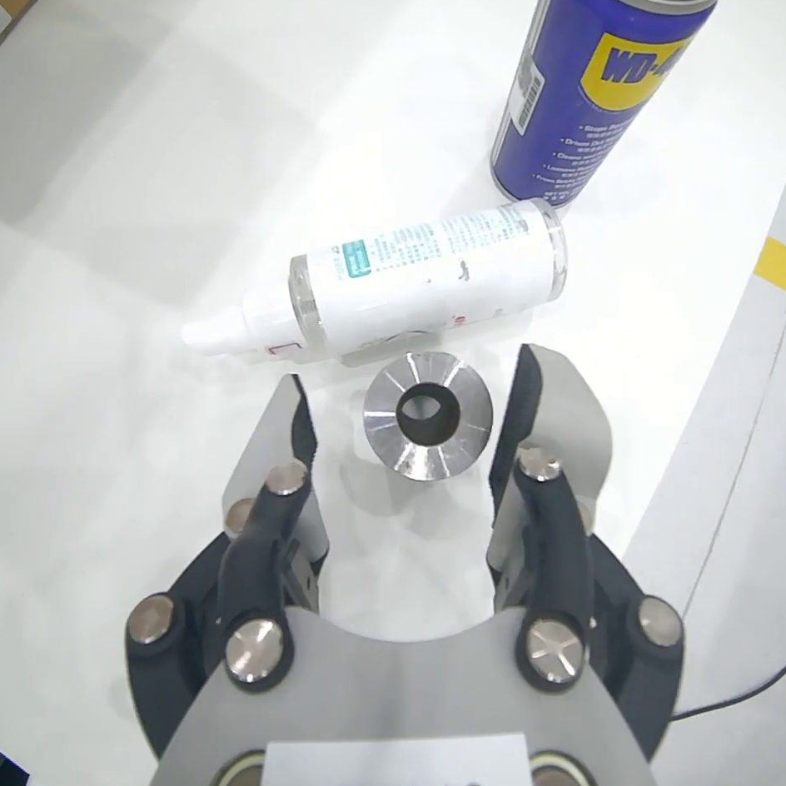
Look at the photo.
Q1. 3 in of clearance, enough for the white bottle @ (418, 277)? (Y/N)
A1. Y.

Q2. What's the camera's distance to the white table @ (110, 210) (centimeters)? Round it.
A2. The white table @ (110, 210) is at a depth of 17 cm.

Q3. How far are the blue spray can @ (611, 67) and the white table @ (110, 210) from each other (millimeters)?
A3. The actual distance between the blue spray can @ (611, 67) and the white table @ (110, 210) is close to 201 mm.

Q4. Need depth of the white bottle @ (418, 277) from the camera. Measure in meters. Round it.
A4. From the viewpoint of this photo, the white bottle @ (418, 277) is 0.13 m away.

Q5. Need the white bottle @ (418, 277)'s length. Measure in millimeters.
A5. The real-world length of the white bottle @ (418, 277) comes to approximately 137 mm.

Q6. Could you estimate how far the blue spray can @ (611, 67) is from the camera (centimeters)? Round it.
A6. The distance from the camera to the blue spray can @ (611, 67) is 10 cm.

